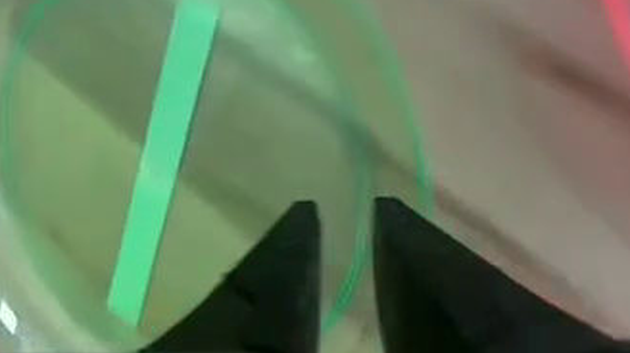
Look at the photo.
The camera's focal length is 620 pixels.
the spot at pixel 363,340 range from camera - 16.2 cm
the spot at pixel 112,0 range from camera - 16.4 cm
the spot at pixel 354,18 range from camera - 13.8 cm
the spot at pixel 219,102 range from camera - 15.9 cm
